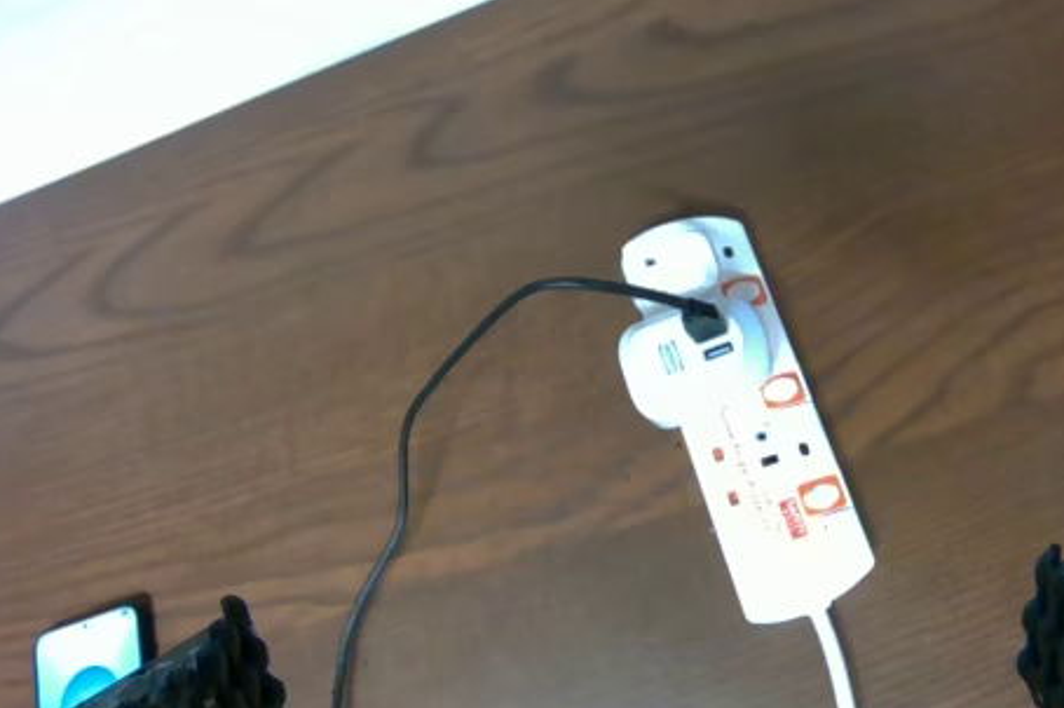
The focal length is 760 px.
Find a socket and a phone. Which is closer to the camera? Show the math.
Socket: pixel (753, 458), depth ≈ 36.5 cm
Phone: pixel (94, 657), depth ≈ 43.4 cm
Compare the depths: 36.5 < 43.4
Closer to the camera: socket
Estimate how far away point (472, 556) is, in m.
0.410
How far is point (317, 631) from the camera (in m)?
0.418
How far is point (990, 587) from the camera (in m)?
0.354
